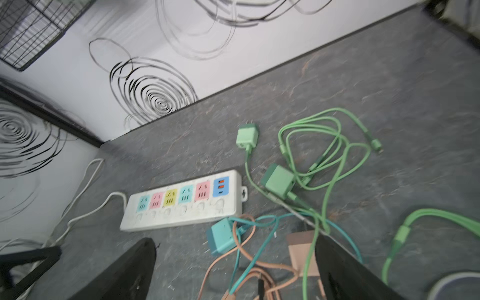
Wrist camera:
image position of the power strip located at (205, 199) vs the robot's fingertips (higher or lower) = higher
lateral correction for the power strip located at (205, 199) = left
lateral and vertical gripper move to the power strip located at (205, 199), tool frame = left by 5.8cm, then down by 13.3cm
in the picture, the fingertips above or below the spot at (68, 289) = above
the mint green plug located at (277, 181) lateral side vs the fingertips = right
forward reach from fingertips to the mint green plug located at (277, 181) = 16.1cm
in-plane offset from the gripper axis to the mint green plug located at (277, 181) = right by 6.7cm, then down by 7.8cm
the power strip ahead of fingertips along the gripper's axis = 18.2cm
